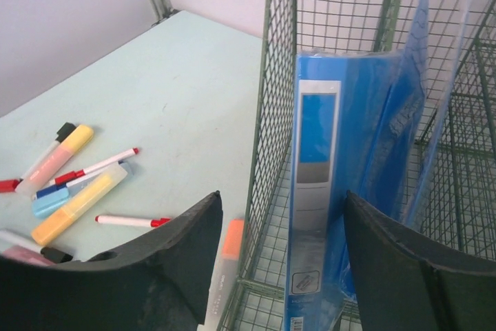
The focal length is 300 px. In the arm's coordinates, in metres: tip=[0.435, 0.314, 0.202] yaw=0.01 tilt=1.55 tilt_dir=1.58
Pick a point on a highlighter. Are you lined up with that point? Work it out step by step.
Highlighter: at (60, 220)
Going straight down, the gripper lands at: (292, 296)
Offset right in the picture ≈ -0.264 m
Offset up in the picture ≈ 0.078 m
Picture right, in the arm's axes = (cos(yaw), sin(yaw)) = (cos(0.01), sin(0.01)) = (1.000, 0.010)
Picture up, in the arm's axes = (-sin(yaw), cos(yaw)) = (-0.010, 1.000)
Move = offset right × picture right + offset up × picture up = -0.264 × (1.000, 0.010) + 0.078 × (-0.010, 1.000) = (-0.265, 0.075) m
New position = tip + move = (0.435, 0.314) + (-0.265, 0.075) = (0.170, 0.389) m
Distance to move = √((-0.265)² + 0.075²) = 0.275 m
Lined up (within 0.02 m)? 0.275 ≥ 0.02, so no
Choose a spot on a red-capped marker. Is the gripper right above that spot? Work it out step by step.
Red-capped marker: at (103, 218)
Going straight down, the gripper lands at: (292, 296)
Offset right in the picture ≈ -0.221 m
Offset up in the picture ≈ 0.084 m
Picture right, in the arm's axes = (cos(yaw), sin(yaw)) = (cos(0.01), sin(0.01)) = (1.000, 0.010)
Picture up, in the arm's axes = (-sin(yaw), cos(yaw)) = (-0.010, 1.000)
Move = offset right × picture right + offset up × picture up = -0.221 × (1.000, 0.010) + 0.084 × (-0.010, 1.000) = (-0.222, 0.082) m
New position = tip + move = (0.435, 0.314) + (-0.222, 0.082) = (0.213, 0.396) m
Distance to move = √((-0.222)² + 0.082²) = 0.237 m
Lined up (within 0.02 m)? 0.237 ≥ 0.02, so no
